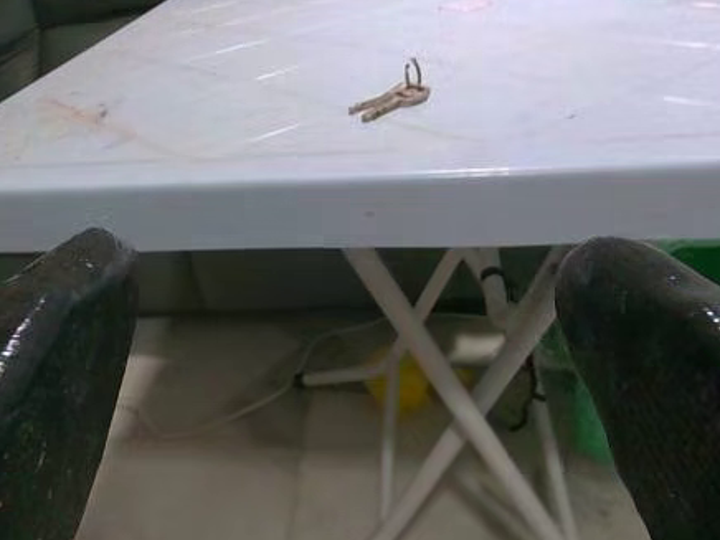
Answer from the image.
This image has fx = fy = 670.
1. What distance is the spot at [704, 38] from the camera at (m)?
0.479 m.
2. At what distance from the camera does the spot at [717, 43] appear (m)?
Somewhere near 0.465 m.
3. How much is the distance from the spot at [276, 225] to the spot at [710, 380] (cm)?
The distance is about 28.2 cm.
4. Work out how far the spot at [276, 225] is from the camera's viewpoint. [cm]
34.1 cm, roughly.
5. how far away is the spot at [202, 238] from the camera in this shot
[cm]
It's 34.9 cm away.
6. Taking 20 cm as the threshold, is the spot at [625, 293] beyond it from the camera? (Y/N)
N
